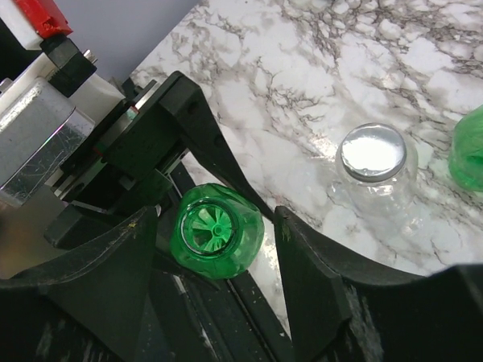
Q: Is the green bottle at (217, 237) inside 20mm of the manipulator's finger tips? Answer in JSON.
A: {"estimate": false}
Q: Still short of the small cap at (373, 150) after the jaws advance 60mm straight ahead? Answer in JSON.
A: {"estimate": true}
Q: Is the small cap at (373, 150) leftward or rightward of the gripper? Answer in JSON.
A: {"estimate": "right"}
